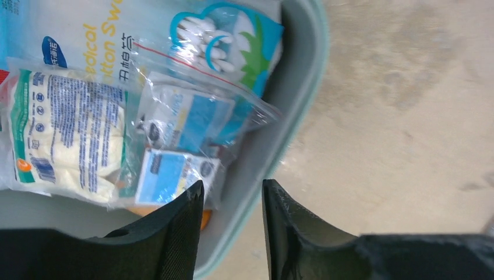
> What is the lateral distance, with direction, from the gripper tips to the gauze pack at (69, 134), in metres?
Should be 0.109 m left.
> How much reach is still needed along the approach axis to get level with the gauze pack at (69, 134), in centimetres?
3.1 cm forward.
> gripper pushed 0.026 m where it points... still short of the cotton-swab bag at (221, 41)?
yes
